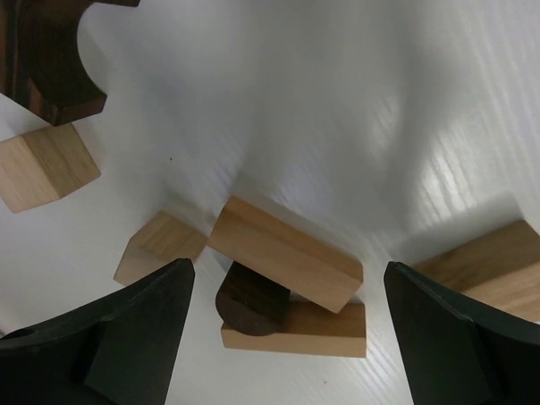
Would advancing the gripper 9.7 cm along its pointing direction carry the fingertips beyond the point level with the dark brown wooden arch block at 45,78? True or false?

True

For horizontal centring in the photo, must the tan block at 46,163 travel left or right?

Right

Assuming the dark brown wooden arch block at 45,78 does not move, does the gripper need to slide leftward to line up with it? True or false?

True

